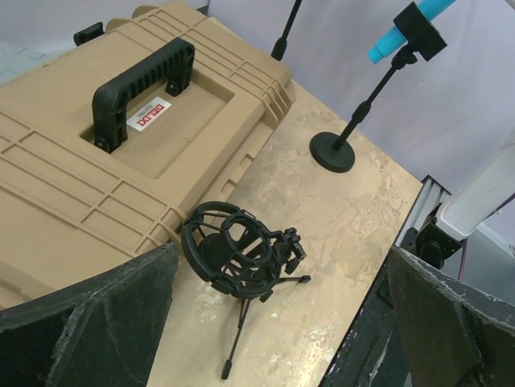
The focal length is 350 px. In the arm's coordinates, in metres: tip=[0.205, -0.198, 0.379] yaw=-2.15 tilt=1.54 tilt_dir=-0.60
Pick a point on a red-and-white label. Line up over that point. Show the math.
Red-and-white label: at (154, 108)
Going straight down, the gripper lands at: (215, 350)
Error right in the picture ≈ -0.105 m
Error up in the picture ≈ 0.249 m
Picture right, in the arm's axes = (cos(yaw), sin(yaw)) = (cos(-2.15), sin(-2.15)) = (-0.547, -0.837)
Picture up, in the arm's axes = (-sin(yaw), cos(yaw)) = (0.837, -0.547)
Move = error right × picture right + error up × picture up = -0.105 × (-0.547, -0.837) + 0.249 × (0.837, -0.547) = (0.266, -0.048) m
Goal = tip + move = (0.205, -0.198) + (0.266, -0.048) = (0.471, -0.246) m
Length of the move = √(0.266² + (-0.048)²) = 0.270 m
Lined up to begin with (within 0.02 m)? 0.270 ≥ 0.02, so no
